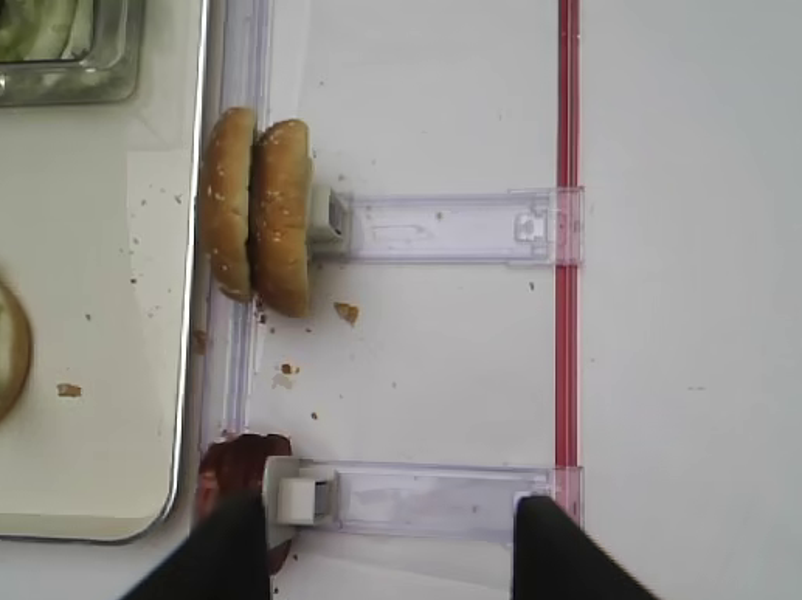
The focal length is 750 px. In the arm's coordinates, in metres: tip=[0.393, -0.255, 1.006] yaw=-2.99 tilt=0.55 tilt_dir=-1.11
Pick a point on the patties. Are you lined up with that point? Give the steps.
Patties: at (238, 472)
Going straight down, the gripper lands at: (480, 487)
Error right in the image ≈ -0.100 m
Error up in the image ≈ 0.007 m
Image right, in the arm's axes = (cos(yaw), sin(yaw)) = (cos(-2.99), sin(-2.99)) = (-0.989, -0.151)
Image up, in the arm's axes = (-sin(yaw), cos(yaw)) = (0.151, -0.989)
Move = error right * image right + error up * image up = -0.100 * (-0.989, -0.151) + 0.007 * (0.151, -0.989) = (0.100, 0.008) m
Goal = tip + move = (0.393, -0.255) + (0.100, 0.008) = (0.493, -0.247) m
Distance to move = sqrt(0.100^2 + 0.008^2) = 0.100 m
Lined up (within 0.02 m)? 0.100 >= 0.02, so no
